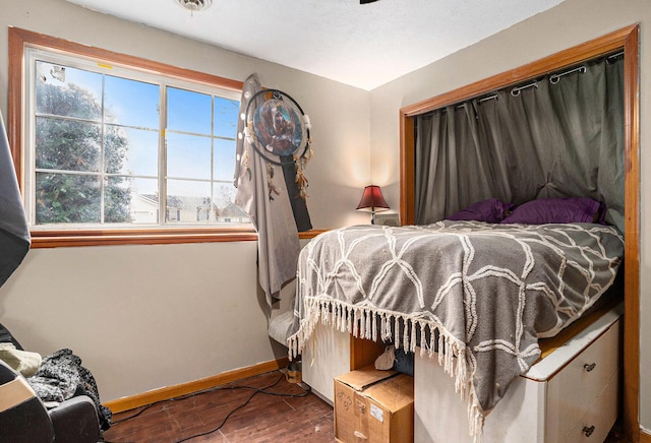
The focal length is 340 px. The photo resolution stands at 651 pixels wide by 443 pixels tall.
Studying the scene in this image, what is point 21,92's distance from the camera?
1.78 meters

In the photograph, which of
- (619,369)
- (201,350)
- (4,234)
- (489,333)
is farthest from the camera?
(201,350)

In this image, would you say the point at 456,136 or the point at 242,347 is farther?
the point at 456,136

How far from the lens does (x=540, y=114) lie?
2.49 m

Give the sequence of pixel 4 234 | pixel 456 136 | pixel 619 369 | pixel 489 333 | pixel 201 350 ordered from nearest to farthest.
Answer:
pixel 489 333 → pixel 4 234 → pixel 619 369 → pixel 201 350 → pixel 456 136

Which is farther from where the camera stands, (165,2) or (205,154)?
(205,154)

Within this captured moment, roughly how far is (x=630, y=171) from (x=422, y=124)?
1.65 meters

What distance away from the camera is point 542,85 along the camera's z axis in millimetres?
2447

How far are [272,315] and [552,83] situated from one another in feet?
8.63

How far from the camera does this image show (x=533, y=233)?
1.57m

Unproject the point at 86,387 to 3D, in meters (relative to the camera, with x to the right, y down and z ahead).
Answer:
(-1.13, 0.79, 1.61)

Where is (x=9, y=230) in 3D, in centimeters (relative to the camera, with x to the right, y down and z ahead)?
(-141, 4, 153)

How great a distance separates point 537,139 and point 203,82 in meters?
2.42

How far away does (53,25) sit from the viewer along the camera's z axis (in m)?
1.86

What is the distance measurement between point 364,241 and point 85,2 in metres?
2.03

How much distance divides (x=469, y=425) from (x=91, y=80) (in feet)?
8.64

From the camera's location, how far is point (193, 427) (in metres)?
1.86

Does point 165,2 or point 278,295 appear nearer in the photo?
point 165,2

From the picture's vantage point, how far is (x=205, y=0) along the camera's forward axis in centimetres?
190

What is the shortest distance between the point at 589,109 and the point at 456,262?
73.3 inches

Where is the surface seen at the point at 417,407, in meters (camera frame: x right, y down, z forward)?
(0.41, 0.83, 1.52)

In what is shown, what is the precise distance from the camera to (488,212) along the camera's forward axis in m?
2.65

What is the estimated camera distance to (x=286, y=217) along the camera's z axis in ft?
8.45
